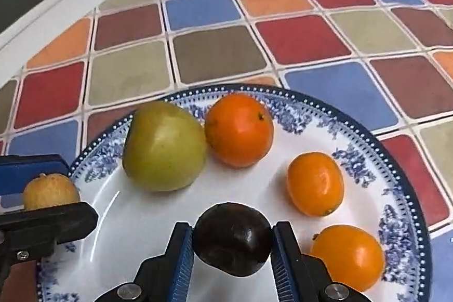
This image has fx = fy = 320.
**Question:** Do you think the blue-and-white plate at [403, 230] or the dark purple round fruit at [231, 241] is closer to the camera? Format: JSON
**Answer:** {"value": "dark purple round fruit"}

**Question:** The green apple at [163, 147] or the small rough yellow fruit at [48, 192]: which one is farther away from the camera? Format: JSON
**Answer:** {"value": "green apple"}

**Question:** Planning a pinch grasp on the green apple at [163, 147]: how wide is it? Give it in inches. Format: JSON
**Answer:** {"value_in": 1.7}

